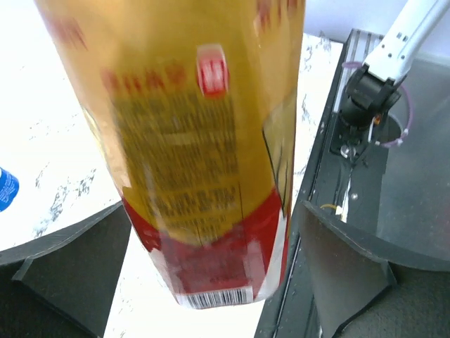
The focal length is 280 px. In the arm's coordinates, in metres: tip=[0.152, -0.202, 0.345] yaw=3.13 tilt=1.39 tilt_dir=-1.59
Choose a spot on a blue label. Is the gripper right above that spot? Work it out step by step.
Blue label: pixel (8, 182)
Where the gripper would land: (219, 288)
Error right in the picture ~ -0.294 m
Error up in the picture ~ 0.119 m
Picture right, in the arm's axes = (cos(yaw), sin(yaw)) = (cos(3.13), sin(3.13)) = (-1.000, 0.012)
Picture up, in the arm's axes = (-sin(yaw), cos(yaw)) = (-0.012, -1.000)
Move = error right * picture right + error up * picture up = -0.294 * (-1.000, 0.012) + 0.119 * (-0.012, -1.000) = (0.293, -0.123) m
New position = tip + move = (0.152, -0.202) + (0.293, -0.123) = (0.445, -0.325) m
Length of the move = sqrt(0.293**2 + (-0.123)**2) = 0.318 m
Lined up (within 0.02 m)? 0.318 >= 0.02, so no
